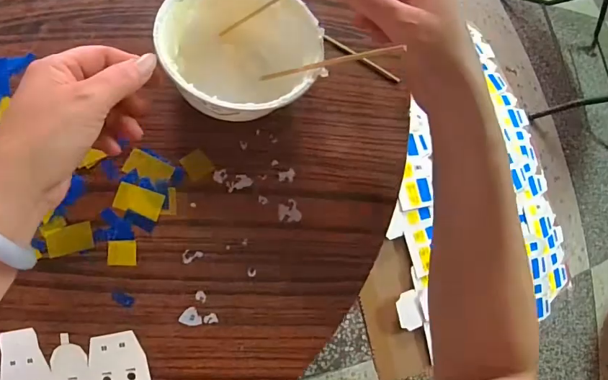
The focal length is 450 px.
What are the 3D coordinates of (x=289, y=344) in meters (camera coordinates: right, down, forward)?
(-0.008, 0.114, 0.316)

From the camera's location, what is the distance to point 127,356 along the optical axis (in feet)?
0.921

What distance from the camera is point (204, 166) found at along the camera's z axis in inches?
13.08

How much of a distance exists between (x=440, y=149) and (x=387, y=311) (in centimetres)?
36.2

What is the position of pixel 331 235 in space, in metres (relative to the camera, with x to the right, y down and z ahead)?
(0.022, 0.035, 0.347)

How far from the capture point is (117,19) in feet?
1.148

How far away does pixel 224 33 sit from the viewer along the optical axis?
1.140ft

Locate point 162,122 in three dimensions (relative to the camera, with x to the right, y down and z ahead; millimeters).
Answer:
(-107, -54, 328)

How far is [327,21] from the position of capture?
384mm

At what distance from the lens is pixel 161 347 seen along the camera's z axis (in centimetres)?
29.0

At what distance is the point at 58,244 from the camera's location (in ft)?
0.936

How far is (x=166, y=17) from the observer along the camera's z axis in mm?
289

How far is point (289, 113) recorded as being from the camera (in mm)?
364
